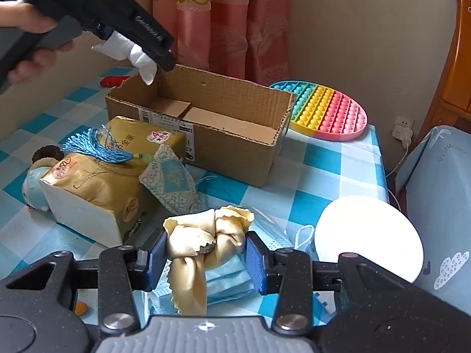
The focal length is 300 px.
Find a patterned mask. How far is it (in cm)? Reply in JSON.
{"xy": [173, 180], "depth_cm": 26.5}
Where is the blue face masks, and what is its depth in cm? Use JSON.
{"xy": [236, 282], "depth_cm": 22.2}
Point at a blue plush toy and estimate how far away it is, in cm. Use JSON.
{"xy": [33, 188], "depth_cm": 26.9}
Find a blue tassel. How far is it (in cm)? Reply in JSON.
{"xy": [98, 146], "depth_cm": 28.2}
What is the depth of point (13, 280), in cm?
6.7
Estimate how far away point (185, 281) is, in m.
0.122
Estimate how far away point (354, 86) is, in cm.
106.1
